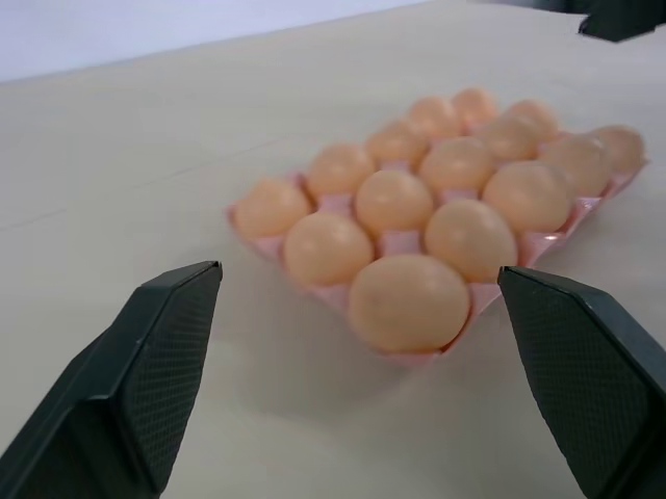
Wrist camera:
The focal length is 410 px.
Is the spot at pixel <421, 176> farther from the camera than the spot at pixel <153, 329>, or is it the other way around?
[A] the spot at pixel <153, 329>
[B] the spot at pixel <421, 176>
[B] the spot at pixel <421, 176>
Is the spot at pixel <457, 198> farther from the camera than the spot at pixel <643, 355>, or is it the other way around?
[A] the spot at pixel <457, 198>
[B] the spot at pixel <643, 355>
[A] the spot at pixel <457, 198>
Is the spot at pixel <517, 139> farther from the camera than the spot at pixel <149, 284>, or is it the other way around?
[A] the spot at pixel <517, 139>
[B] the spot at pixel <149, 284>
[A] the spot at pixel <517, 139>
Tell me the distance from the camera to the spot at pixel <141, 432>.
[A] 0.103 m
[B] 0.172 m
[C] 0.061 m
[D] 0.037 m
[C] 0.061 m
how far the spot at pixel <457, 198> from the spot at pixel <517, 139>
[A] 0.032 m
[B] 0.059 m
[B] 0.059 m
